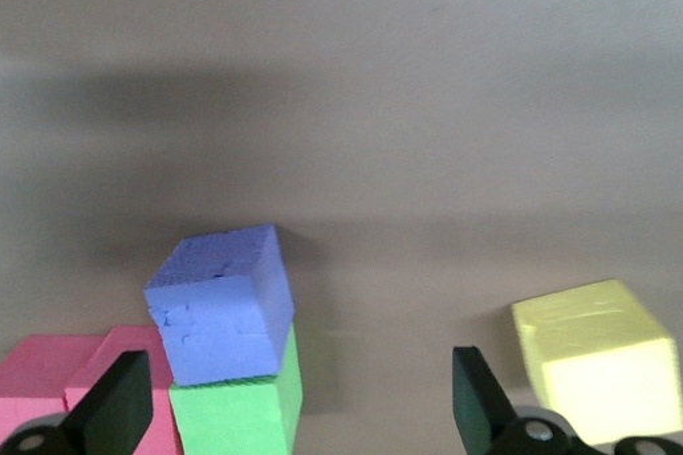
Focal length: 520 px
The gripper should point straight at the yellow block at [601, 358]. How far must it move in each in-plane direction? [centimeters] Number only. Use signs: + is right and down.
(14.4, 4.6)
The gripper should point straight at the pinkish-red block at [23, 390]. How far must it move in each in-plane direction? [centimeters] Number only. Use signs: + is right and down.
(-17.0, 8.4)
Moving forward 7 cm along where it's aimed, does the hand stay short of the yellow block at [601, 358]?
yes
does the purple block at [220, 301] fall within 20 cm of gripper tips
yes
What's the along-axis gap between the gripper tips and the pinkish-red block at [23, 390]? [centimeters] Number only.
12.3
